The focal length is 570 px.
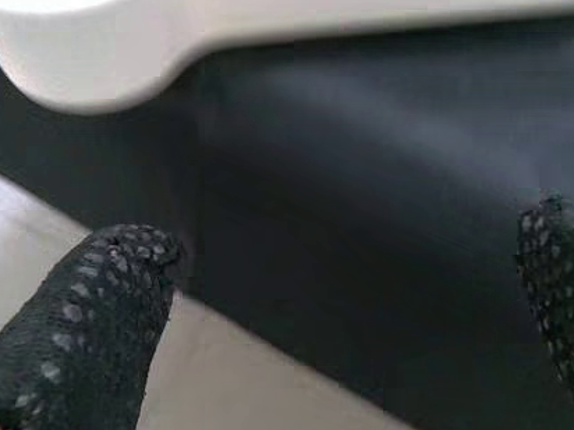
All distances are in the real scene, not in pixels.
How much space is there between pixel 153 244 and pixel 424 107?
0.087 m

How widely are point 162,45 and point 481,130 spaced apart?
0.088 metres

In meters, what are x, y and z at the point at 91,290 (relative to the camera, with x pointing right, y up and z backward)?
(-0.026, -0.010, -0.074)

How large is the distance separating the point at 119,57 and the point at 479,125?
0.319ft

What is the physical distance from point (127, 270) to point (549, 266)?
0.214ft

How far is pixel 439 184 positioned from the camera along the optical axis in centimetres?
14.0

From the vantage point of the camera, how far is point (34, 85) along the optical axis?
157 mm

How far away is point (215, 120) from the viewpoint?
0.156 metres

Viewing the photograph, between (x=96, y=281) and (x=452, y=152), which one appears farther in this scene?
(x=452, y=152)

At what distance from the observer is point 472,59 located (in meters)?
0.158

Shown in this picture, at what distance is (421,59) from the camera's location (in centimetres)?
15.8

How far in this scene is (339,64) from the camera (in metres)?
0.157

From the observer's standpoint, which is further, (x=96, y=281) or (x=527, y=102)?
(x=527, y=102)

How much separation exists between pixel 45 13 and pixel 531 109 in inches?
4.98

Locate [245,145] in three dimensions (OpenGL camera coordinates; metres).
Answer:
(-0.011, 0.019, -0.156)

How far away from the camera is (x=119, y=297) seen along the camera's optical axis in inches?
3.08

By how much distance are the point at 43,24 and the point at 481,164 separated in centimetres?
11.5

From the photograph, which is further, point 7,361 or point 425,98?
point 425,98

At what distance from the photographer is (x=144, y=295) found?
86mm

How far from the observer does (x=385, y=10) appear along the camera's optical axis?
16.0cm

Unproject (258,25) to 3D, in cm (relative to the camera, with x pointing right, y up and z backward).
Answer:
(-0.8, 5.2, -15.7)
